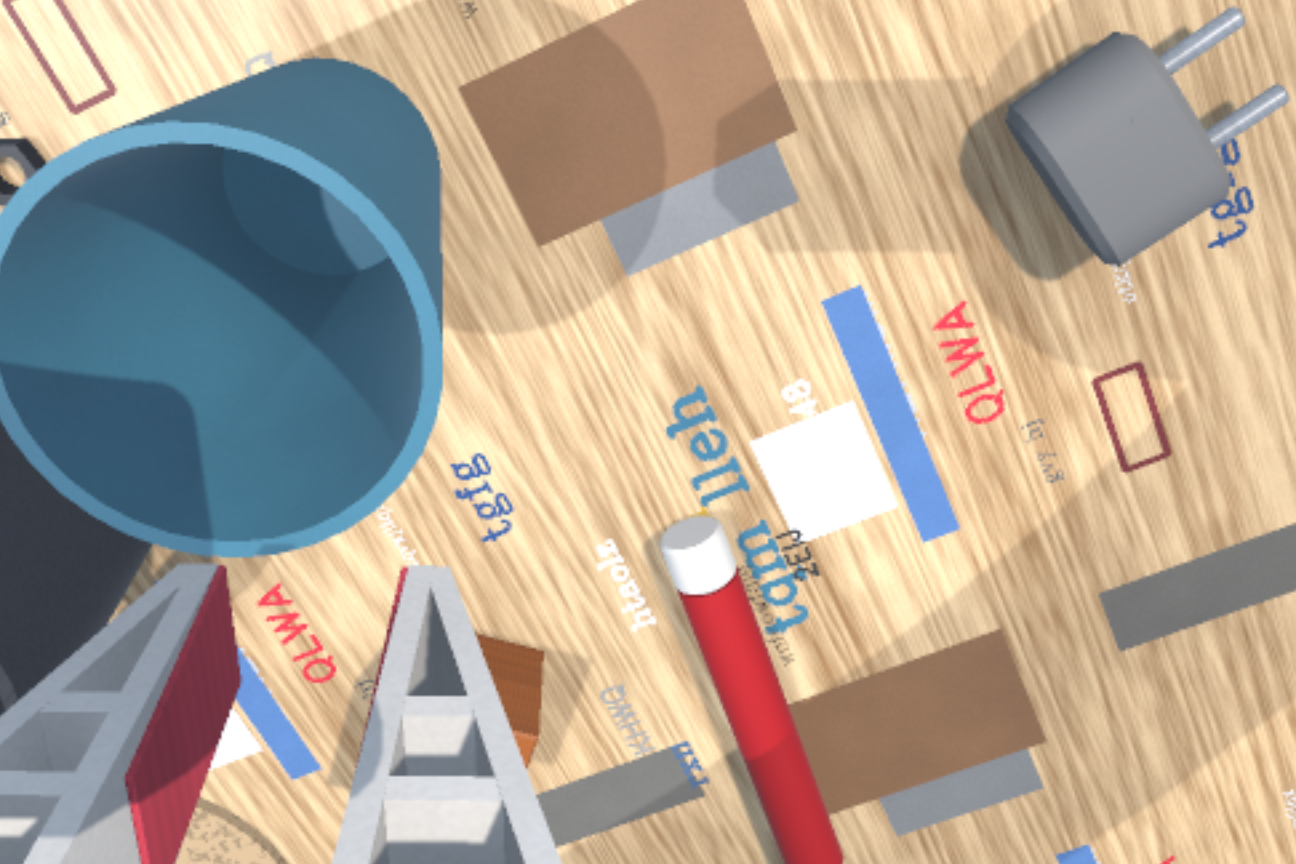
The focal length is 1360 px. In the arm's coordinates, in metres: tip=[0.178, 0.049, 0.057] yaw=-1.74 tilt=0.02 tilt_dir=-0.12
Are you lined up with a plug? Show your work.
Plug: at (1132, 140)
Going straight down, the gripper lands at: (422, 300)
Error right in the picture ≈ 0.132 m
Error up in the picture ≈ 0.011 m
Picture right, in the arm's axes = (cos(yaw), sin(yaw)) = (cos(-1.74), sin(-1.74)) = (-0.168, -0.986)
Picture up, in the arm's axes = (-sin(yaw), cos(yaw)) = (0.986, -0.168)
Move = error right × picture right + error up × picture up = 0.132 × (-0.168, -0.986) + 0.011 × (0.986, -0.168) = (-0.011, -0.132) m
Target = tip + move = (0.178, 0.049) + (-0.011, -0.132) = (0.167, -0.083) m
Distance to move = √((-0.011)² + (-0.132)²) = 0.132 m
Lined up (within 0.02 m)? 0.132 ≥ 0.02, so no
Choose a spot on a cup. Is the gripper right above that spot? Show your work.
Cup: at (225, 313)
Going straight down, the gripper lands at: (422, 300)
Error right in the picture ≈ -0.046 m
Error up in the picture ≈ -0.022 m
Picture right, in the arm's axes = (cos(yaw), sin(yaw)) = (cos(-1.74), sin(-1.74)) = (-0.168, -0.986)
Picture up, in the arm's axes = (-sin(yaw), cos(yaw)) = (0.986, -0.168)
Move = error right × picture right + error up × picture up = -0.046 × (-0.168, -0.986) + (-0.022) × (0.986, -0.168) = (-0.014, 0.049) m
Target = tip + move = (0.178, 0.049) + (-0.014, 0.049) = (0.164, 0.098) m
Distance to move = √((-0.014)² + 0.049²) = 0.051 m
Lined up (within 0.02 m)? 0.051 ≥ 0.02, so no
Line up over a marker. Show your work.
Marker: at (753, 697)
Going straight down, the gripper lands at: (422, 300)
Error right in the picture ≈ 0.068 m
Error up in the picture ≈ -0.129 m
Picture right, in the arm's axes = (cos(yaw), sin(yaw)) = (cos(-1.74), sin(-1.74)) = (-0.168, -0.986)
Picture up, in the arm's axes = (-sin(yaw), cos(yaw)) = (0.986, -0.168)
Move = error right × picture right + error up × picture up = 0.068 × (-0.168, -0.986) + (-0.129) × (0.986, -0.168) = (-0.139, -0.045) m
Target = tip + move = (0.178, 0.049) + (-0.139, -0.045) = (0.039, 0.004) m
Distance to move = √((-0.139)² + (-0.045)²) = 0.146 m
Lined up before moving (within 0.02 m)? 0.146 ≥ 0.02, so no
